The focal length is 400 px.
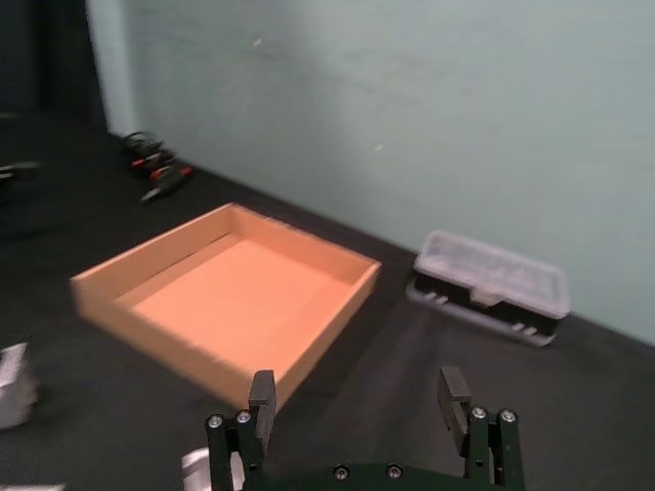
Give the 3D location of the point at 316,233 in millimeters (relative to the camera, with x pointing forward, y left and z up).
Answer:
(546, 13, 17)

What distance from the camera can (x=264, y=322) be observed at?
379mm

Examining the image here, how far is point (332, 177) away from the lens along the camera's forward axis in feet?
2.902

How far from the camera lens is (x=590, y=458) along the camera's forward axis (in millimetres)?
312

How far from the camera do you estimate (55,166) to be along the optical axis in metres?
0.598

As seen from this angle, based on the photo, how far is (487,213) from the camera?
2.444ft

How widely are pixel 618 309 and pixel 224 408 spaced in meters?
0.706

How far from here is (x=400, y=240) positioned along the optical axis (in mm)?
859

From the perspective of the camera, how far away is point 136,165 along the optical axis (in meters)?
0.589

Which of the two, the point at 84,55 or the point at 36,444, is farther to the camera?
the point at 84,55

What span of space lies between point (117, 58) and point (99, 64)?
0.049 metres

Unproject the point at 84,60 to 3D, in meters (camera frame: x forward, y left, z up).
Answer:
(1.003, 0.609, 0.467)

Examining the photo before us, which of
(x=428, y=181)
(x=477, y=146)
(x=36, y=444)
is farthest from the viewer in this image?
(x=428, y=181)

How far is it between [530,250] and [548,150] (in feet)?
0.592

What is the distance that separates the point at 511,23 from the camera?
2.018 feet

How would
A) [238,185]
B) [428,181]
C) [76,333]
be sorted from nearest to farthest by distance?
1. [76,333]
2. [238,185]
3. [428,181]

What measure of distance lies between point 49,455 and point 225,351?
134mm

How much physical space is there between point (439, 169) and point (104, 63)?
2.941ft

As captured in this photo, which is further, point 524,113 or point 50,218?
point 524,113

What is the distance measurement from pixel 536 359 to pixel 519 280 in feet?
0.269

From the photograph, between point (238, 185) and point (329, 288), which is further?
point (238, 185)

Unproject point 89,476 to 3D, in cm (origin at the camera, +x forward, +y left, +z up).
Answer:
(24.3, 14.4, -14.0)

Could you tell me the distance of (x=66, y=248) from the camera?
1.418ft
